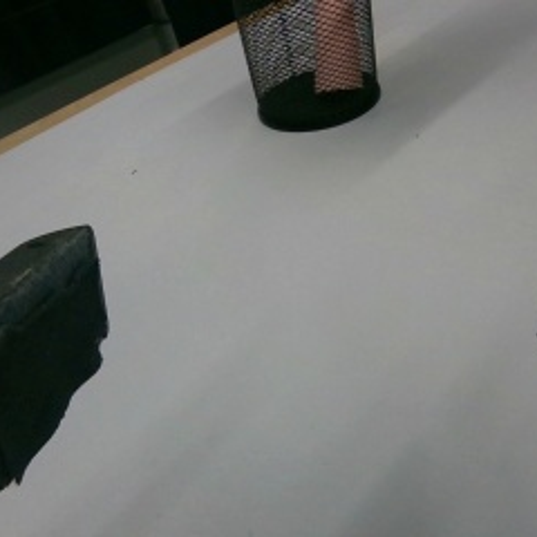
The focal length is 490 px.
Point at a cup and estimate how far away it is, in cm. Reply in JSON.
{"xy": [298, 68], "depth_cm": 29.5}
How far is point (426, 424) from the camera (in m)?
0.148
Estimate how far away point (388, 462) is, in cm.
14.2
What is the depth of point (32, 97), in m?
1.581
